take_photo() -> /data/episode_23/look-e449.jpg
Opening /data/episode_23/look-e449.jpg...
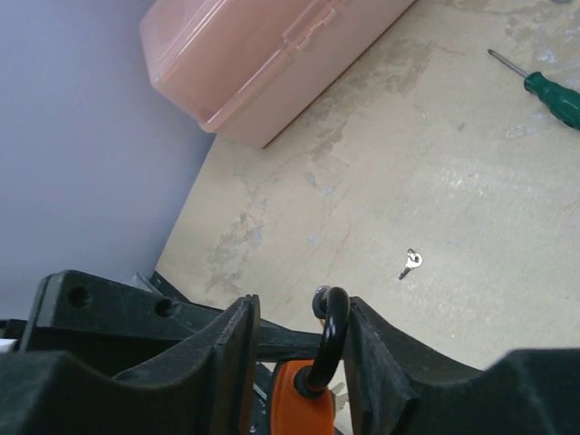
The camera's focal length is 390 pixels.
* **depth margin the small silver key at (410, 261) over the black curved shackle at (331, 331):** 0.32 meters
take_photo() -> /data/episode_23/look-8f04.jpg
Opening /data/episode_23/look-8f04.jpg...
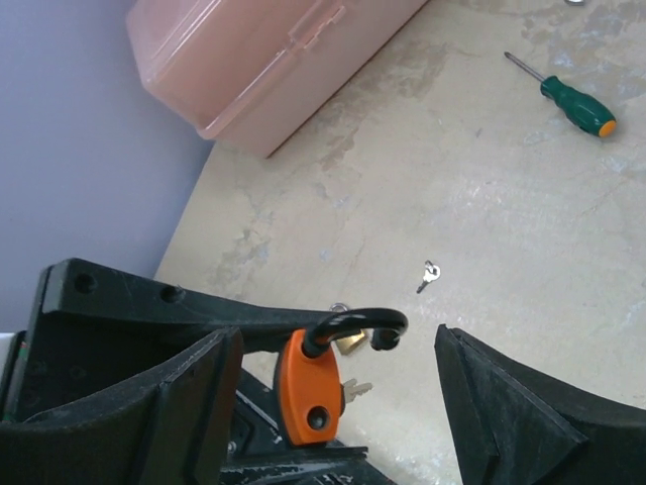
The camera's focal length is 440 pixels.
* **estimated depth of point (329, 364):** 0.17 meters
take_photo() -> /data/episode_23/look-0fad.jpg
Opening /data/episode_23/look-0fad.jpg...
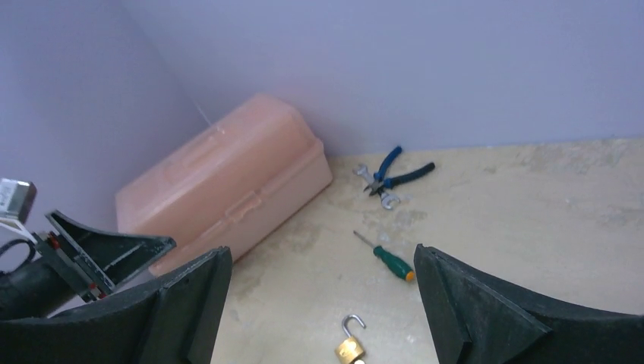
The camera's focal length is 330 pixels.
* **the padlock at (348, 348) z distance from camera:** 0.48 meters
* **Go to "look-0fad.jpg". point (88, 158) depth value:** 0.69 meters
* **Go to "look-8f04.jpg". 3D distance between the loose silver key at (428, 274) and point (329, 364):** 0.31 meters
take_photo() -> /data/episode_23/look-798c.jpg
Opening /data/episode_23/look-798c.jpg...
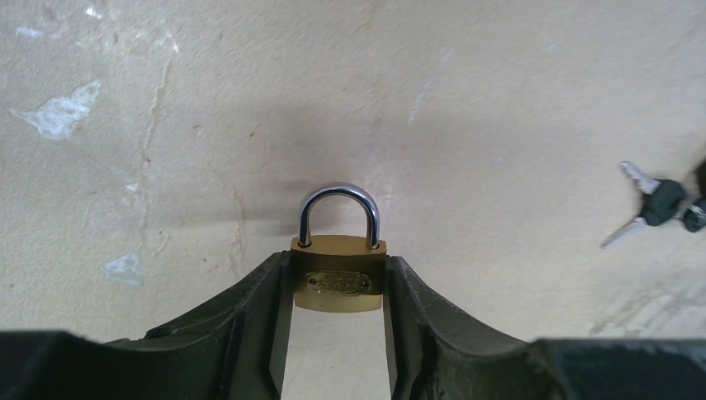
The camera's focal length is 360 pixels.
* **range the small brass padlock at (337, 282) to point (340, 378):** 0.12 meters
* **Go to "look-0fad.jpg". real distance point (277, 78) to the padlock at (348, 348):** 0.57 meters
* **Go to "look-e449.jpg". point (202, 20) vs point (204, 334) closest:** point (204, 334)
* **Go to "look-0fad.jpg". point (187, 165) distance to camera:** 0.65 meters
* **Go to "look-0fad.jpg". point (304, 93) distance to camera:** 0.75 meters
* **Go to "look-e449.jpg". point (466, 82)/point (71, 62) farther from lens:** point (71, 62)
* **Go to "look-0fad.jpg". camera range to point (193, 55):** 0.79 meters
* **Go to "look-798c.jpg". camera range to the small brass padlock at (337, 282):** 0.14 meters
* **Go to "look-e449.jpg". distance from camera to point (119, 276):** 0.77 meters
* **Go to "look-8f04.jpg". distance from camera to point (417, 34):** 0.58 meters
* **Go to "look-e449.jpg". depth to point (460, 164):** 0.43 meters
